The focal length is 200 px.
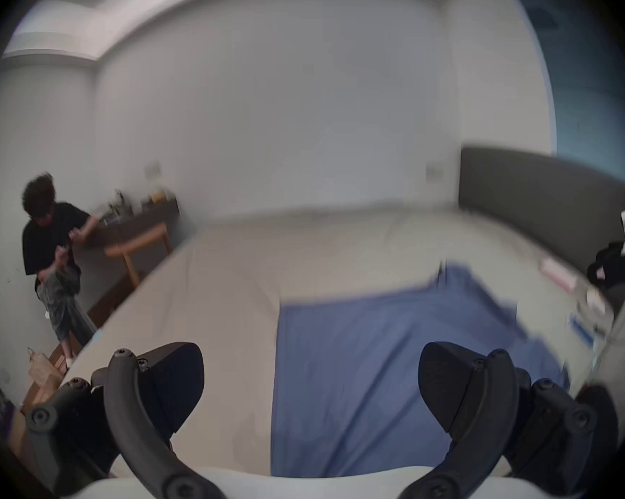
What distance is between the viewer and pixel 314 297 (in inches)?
22.67

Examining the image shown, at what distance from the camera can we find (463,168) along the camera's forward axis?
1212 mm

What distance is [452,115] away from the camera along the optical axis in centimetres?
109.9

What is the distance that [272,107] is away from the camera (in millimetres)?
1092

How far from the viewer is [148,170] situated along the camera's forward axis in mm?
1190

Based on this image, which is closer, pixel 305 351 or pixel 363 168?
pixel 305 351

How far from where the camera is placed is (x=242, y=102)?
105.9cm

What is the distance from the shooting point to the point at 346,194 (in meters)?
1.368

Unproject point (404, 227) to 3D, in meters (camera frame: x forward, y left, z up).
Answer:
(1.026, -0.499, 0.121)

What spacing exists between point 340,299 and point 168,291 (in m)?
0.618

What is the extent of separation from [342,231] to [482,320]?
0.747 metres

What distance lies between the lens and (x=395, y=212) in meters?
1.271

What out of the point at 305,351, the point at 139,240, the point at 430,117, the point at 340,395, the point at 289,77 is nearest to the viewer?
the point at 340,395

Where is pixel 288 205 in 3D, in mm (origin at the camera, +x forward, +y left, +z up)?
(1386, 168, 309)

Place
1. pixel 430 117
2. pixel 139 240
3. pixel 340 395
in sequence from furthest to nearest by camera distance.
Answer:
pixel 430 117, pixel 139 240, pixel 340 395

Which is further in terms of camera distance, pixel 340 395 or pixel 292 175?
pixel 292 175

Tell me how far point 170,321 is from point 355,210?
1.231m

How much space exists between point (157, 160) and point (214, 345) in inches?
60.30

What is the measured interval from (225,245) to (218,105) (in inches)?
38.71

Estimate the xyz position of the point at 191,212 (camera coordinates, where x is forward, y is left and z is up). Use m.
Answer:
(1.370, 0.931, 0.282)

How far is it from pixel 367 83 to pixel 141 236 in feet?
5.706

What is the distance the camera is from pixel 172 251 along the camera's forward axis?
45.98 inches

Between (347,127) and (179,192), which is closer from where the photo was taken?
(347,127)
